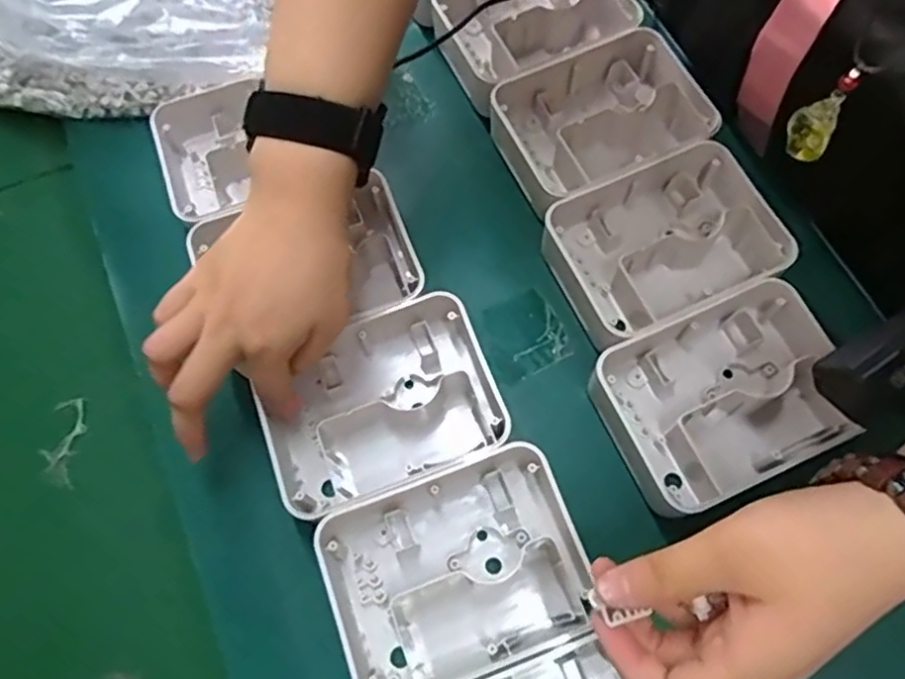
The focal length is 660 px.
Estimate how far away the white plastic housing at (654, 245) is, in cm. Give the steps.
Opposite edges: (560, 286), (763, 198)
Actual span ~ 13.8 cm
Span in pixels = sqrt((763 - 560)**2 + (286 - 198)**2) = 221 px
Depth = focal length * actual span / span in pixels = 660 * 13.8 / 221 = 41.2 cm
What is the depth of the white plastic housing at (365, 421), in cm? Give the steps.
Opposite edges: (268, 448), (486, 360)
Actual span ~ 13.5 cm
Span in pixels = sqrt((486 - 268)**2 + (448 - 360)**2) = 235 px
Depth = focal length * actual span / span in pixels = 660 * 13.5 / 235 = 37.9 cm
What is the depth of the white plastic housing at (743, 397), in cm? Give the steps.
Opposite edges: (618, 449), (832, 343)
Actual span ~ 13.9 cm
Span in pixels = sqrt((832 - 618)**2 + (449 - 343)**2) = 239 px
Depth = focal length * actual span / span in pixels = 660 * 13.9 / 239 = 38.4 cm
